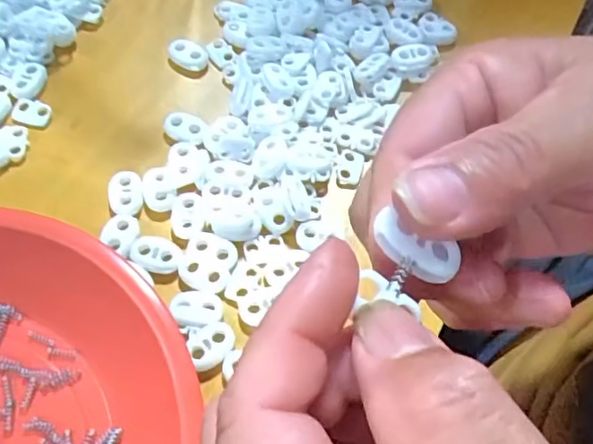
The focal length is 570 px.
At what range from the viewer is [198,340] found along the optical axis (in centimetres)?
23.1

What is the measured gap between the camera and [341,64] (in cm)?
30.3

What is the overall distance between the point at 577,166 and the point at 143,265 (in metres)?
0.176

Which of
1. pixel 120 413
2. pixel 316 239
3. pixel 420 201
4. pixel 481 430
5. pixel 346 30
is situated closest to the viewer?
pixel 481 430

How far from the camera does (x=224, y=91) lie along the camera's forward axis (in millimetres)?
300

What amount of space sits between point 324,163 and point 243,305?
0.080 metres

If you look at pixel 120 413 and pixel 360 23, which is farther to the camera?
pixel 360 23

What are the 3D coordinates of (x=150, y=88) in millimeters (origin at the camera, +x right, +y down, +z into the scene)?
(-78, -72, 303)

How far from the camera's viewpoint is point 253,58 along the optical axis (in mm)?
301

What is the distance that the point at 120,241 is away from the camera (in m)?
0.248

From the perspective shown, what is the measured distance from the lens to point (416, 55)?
30.1 cm

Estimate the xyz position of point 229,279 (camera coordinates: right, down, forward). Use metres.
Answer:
(-0.029, 0.025, 0.245)

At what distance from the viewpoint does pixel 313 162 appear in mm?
270

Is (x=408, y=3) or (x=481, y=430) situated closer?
(x=481, y=430)

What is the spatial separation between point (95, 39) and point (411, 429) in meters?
0.290

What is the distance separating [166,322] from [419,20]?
22.5 centimetres

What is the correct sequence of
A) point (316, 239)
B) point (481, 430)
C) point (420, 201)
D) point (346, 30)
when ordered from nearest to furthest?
point (481, 430)
point (420, 201)
point (316, 239)
point (346, 30)

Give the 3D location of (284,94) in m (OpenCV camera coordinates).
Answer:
(-0.006, -0.065, 0.288)

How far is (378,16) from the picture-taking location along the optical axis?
325mm

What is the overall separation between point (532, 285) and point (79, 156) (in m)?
0.217

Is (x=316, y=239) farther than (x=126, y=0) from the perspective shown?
No

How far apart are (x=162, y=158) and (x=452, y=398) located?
0.214m

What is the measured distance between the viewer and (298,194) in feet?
0.851
